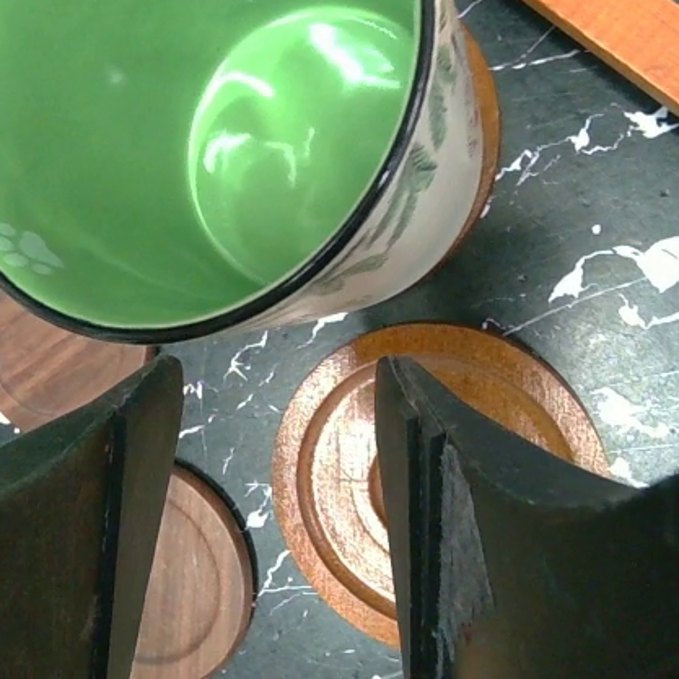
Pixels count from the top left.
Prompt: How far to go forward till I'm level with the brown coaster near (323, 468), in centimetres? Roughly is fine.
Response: Still 1 centimetre.

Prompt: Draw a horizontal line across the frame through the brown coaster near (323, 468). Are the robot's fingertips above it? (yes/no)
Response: Yes.

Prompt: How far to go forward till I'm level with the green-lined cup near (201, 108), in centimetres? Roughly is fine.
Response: Still 9 centimetres.

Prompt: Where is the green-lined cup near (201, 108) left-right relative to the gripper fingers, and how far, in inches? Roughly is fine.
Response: Estimate: 1 inch to the left.

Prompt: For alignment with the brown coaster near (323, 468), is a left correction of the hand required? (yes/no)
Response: no

